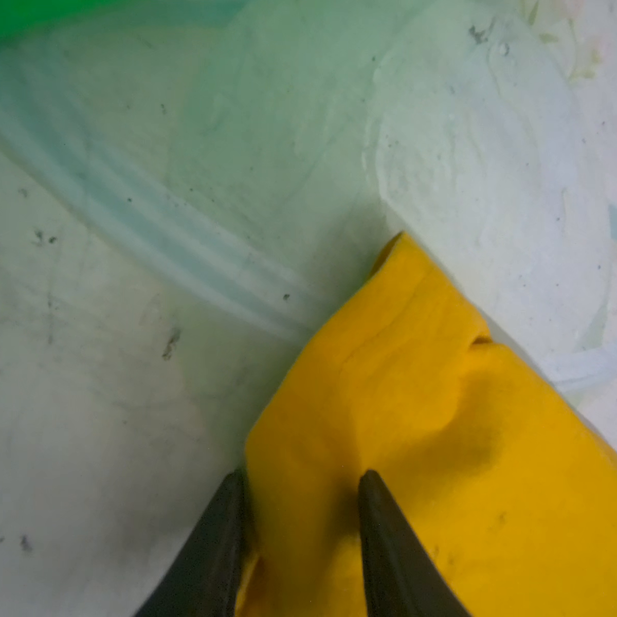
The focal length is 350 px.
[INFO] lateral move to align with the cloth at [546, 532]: 9.9 centimeters to the right
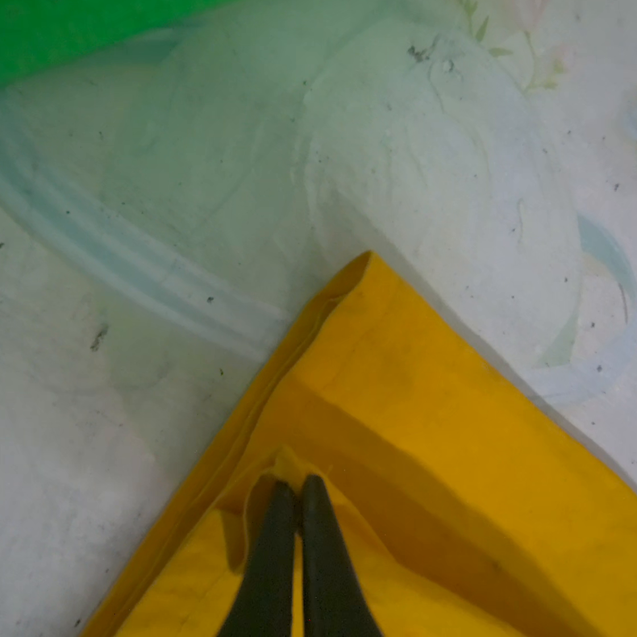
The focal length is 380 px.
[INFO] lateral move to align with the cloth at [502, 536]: 7.8 centimeters to the right
